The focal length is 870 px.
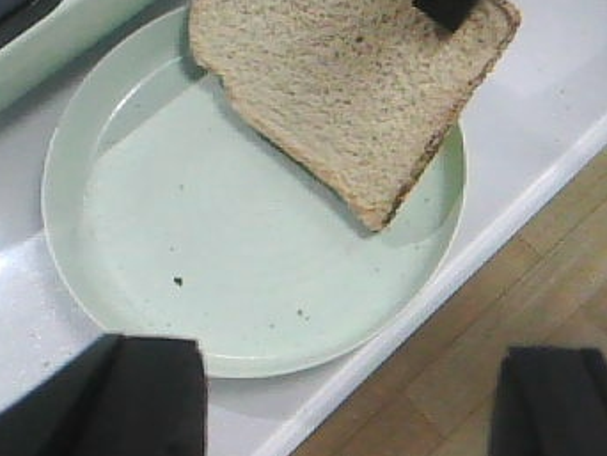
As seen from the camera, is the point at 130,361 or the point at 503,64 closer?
the point at 130,361

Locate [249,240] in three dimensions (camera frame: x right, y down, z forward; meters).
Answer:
(-0.024, 0.005, 0.383)

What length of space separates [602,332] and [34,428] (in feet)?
3.726

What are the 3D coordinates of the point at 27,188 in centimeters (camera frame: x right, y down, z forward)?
(-12.7, -1.8, 41.1)

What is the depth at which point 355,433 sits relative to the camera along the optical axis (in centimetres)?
112.9

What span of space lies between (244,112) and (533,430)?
307mm

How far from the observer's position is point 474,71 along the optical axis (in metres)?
0.361

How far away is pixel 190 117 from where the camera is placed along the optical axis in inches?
16.09

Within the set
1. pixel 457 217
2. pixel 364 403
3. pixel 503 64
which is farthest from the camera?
pixel 364 403

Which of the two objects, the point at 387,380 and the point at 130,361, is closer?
the point at 130,361

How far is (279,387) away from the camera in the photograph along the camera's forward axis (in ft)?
1.195

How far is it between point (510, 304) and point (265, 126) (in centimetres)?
85.0

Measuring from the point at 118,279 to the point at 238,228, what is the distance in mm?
56

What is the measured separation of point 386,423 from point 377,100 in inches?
32.38

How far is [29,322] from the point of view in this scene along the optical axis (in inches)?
15.28

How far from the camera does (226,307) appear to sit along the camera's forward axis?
0.373m

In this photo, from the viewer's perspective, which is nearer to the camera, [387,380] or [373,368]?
[373,368]

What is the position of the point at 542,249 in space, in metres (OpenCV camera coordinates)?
(0.330, 0.030, 1.188)

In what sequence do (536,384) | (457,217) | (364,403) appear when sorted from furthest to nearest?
(364,403)
(457,217)
(536,384)

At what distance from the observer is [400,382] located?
1147 mm

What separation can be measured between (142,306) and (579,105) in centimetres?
21.7

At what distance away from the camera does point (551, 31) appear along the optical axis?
0.413 meters

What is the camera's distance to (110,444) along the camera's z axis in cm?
9.4
